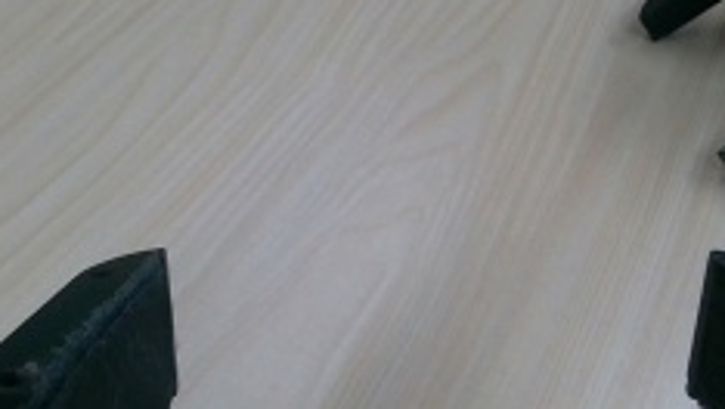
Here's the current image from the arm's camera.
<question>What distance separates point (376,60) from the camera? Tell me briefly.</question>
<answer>Point (376,60) appears at a camera distance of 32 centimetres.</answer>
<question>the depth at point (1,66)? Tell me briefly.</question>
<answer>Along the camera's viewing axis, point (1,66) is 31 centimetres out.</answer>
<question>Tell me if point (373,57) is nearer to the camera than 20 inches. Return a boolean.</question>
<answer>True</answer>
